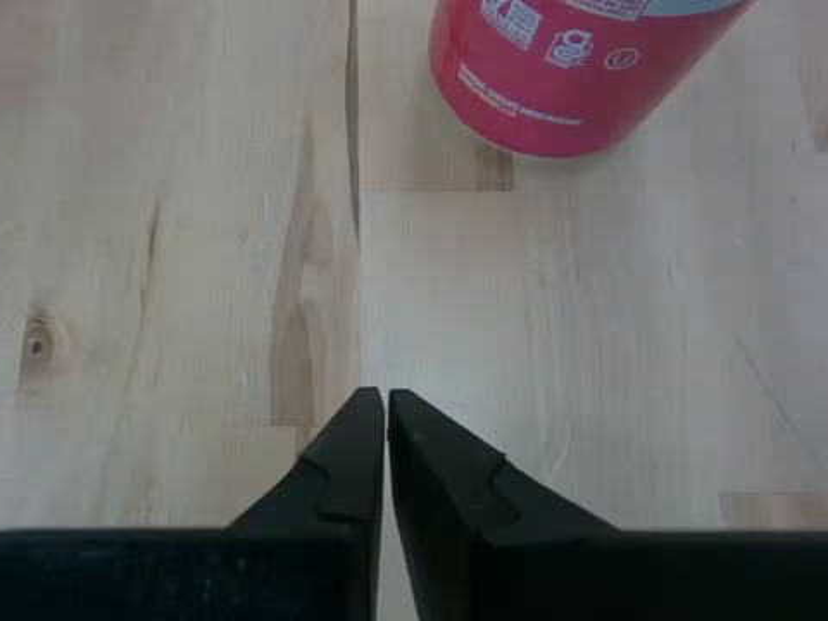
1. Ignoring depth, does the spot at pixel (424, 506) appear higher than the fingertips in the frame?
No.
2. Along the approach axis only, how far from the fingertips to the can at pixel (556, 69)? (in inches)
1.3 in.
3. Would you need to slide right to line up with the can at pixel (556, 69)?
Yes.
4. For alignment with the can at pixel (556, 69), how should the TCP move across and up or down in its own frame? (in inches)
Right: 1.5 in / up: 2.5 in.
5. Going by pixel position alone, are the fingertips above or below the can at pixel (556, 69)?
Below.
